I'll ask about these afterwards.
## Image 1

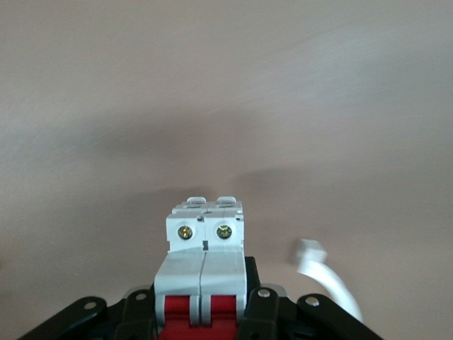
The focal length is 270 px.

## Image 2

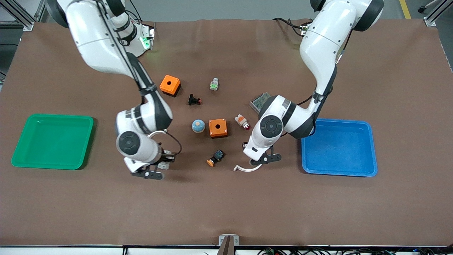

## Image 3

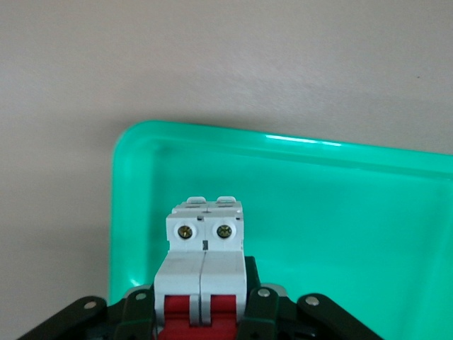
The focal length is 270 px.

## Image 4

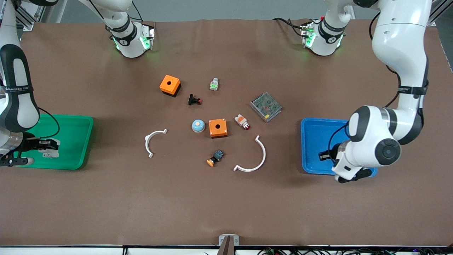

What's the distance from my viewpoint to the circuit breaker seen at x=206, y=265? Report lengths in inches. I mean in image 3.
4.6 in
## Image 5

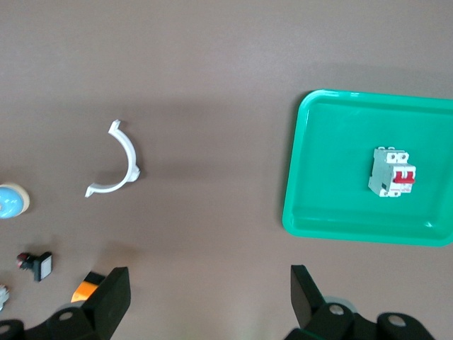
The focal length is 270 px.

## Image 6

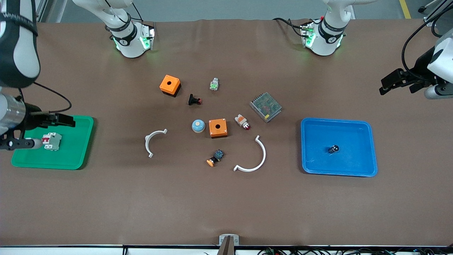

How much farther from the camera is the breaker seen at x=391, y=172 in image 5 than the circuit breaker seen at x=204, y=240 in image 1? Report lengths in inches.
12.0 in
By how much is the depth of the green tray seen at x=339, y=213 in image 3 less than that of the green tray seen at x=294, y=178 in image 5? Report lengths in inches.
8.8 in
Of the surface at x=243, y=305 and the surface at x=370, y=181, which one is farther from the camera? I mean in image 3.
the surface at x=370, y=181
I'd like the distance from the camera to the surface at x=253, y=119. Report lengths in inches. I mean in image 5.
18.6 in
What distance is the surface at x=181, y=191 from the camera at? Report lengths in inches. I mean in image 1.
8.5 in
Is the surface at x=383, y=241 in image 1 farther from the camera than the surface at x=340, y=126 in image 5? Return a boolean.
false
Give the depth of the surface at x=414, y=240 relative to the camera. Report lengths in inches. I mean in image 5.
20.2 in
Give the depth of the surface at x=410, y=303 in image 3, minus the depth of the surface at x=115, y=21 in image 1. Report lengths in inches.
3.3 in
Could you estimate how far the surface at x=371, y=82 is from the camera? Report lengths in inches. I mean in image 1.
7.8 in
